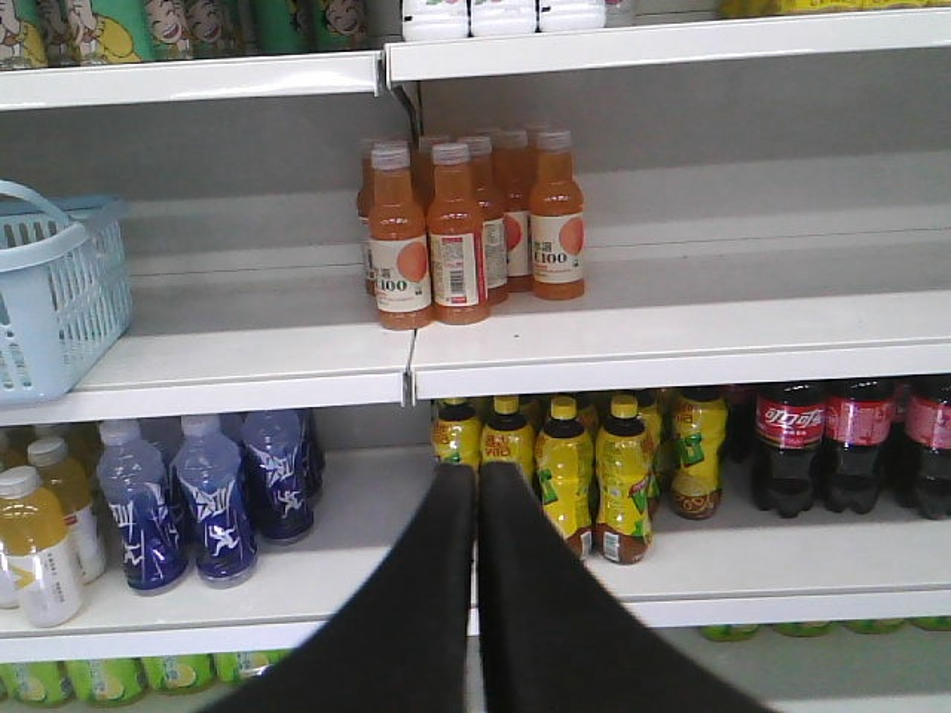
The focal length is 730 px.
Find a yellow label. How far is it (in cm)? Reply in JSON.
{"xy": [453, 437], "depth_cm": 89.2}
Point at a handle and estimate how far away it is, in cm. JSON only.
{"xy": [48, 208], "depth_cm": 68.5}
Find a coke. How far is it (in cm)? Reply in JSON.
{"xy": [791, 409], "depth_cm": 89.4}
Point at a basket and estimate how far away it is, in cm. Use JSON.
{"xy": [64, 278], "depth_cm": 70.3}
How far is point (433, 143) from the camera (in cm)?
82.2
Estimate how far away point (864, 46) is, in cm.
61.1
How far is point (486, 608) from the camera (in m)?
0.10
